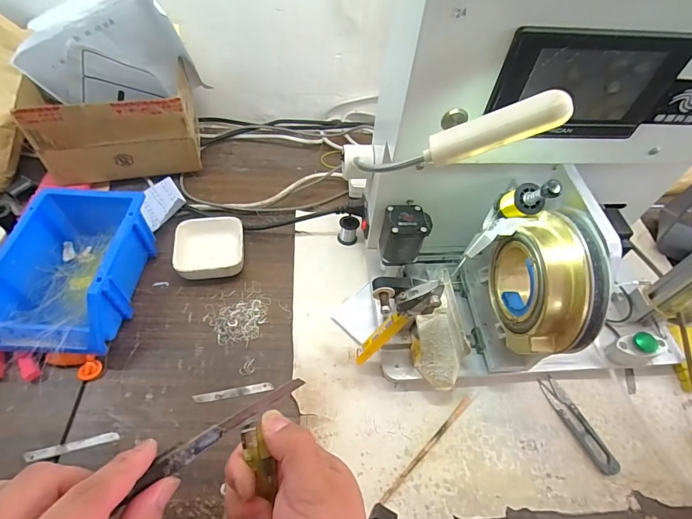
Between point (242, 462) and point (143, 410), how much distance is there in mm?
206

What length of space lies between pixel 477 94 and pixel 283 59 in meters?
0.40

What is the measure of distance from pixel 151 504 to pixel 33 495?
0.05 metres

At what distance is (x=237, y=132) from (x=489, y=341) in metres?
0.50

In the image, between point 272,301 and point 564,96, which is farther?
point 272,301

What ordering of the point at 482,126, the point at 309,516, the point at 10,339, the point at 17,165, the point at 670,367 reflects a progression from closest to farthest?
the point at 309,516, the point at 482,126, the point at 10,339, the point at 670,367, the point at 17,165

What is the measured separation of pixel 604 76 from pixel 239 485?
38.1 centimetres

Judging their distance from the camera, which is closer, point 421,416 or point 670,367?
point 421,416

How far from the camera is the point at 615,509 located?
375 mm

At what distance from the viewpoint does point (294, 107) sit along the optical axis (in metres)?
0.67

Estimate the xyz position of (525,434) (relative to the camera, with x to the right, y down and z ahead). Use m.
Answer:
(0.188, 0.183, 0.411)

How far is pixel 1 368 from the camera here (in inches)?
16.14

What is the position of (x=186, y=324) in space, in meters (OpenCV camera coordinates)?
(-0.186, 0.076, 0.460)

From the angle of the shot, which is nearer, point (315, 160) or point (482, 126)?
point (482, 126)

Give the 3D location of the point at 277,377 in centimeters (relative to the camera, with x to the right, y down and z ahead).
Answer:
(-7.4, 12.9, 43.0)

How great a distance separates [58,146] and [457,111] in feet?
1.63

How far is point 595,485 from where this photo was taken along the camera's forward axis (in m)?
0.39

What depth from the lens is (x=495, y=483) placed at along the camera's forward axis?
1.256ft

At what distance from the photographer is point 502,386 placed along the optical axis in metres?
0.44

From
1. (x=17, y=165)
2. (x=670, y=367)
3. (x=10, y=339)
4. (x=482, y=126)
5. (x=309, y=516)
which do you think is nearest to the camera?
(x=309, y=516)

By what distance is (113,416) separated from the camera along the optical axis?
39.5 centimetres

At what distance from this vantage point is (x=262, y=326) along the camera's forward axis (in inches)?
18.25

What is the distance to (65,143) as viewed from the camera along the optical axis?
1.663 feet
